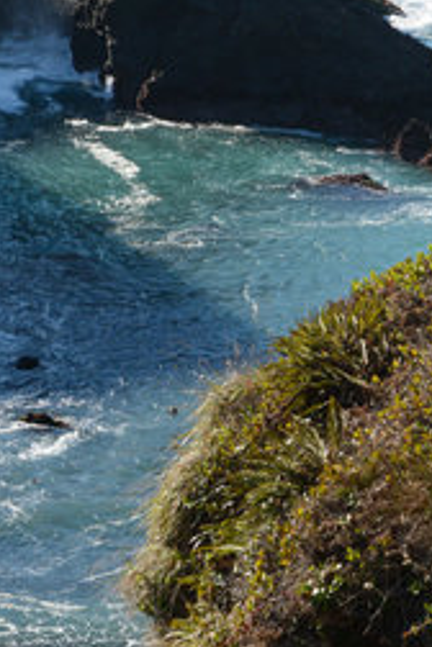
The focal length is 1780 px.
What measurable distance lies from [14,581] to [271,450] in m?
8.57

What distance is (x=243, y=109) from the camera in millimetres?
38592

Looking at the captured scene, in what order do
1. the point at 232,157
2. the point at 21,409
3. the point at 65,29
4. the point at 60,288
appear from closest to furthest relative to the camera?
the point at 21,409, the point at 60,288, the point at 232,157, the point at 65,29

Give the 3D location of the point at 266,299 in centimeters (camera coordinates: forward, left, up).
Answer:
(2904, -82, 40)

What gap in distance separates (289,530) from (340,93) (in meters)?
27.4

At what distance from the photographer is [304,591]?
35.1 ft

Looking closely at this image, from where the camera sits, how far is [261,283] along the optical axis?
2968cm

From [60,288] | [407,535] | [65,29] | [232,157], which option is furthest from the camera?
[65,29]

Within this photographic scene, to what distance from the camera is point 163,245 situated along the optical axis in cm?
3181

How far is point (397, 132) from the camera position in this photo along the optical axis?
36.5m

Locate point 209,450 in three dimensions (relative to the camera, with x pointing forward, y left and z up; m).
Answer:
(12.93, 0.05, -0.93)

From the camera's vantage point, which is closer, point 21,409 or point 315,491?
point 315,491

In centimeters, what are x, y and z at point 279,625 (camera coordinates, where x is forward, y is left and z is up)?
(1060, -38, -181)

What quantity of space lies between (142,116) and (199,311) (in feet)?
37.0

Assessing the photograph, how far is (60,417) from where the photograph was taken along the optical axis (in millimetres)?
24723

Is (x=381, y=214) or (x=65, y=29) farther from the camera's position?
(x=65, y=29)

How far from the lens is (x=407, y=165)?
3540cm

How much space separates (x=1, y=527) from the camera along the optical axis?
21.5m

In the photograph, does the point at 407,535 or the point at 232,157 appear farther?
the point at 232,157

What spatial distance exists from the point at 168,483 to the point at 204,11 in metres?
27.2

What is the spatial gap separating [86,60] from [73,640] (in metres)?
24.6

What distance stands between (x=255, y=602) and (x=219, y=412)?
280 cm

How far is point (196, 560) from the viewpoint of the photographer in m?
12.3
